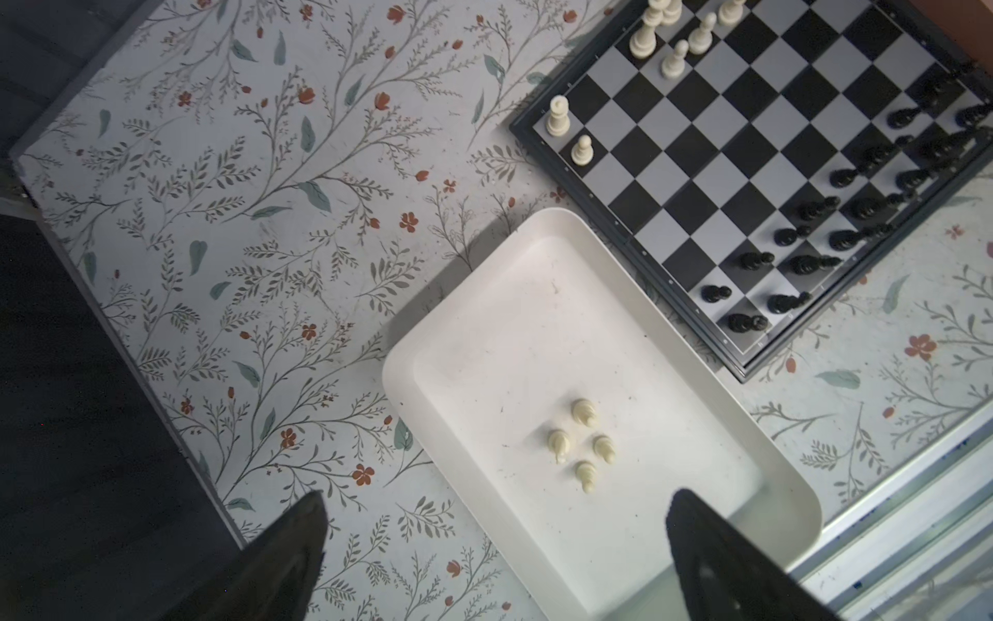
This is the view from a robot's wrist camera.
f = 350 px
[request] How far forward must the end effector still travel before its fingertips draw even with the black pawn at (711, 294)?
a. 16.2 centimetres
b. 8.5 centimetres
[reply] a
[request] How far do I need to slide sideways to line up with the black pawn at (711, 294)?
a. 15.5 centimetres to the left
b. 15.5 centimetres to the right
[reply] b
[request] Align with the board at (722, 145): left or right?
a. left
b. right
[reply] b
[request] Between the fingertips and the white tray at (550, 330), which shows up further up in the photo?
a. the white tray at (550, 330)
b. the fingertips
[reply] a
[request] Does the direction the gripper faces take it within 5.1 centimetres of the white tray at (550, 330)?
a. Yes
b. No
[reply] b
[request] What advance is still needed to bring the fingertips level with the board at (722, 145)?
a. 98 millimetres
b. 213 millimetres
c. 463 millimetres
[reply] b
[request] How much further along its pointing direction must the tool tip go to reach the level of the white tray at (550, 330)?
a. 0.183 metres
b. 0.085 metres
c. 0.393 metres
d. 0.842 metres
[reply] a
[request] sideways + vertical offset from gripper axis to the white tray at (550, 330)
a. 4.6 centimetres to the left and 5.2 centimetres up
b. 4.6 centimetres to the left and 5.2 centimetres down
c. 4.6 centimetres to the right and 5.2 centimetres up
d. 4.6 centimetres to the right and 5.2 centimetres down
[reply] d
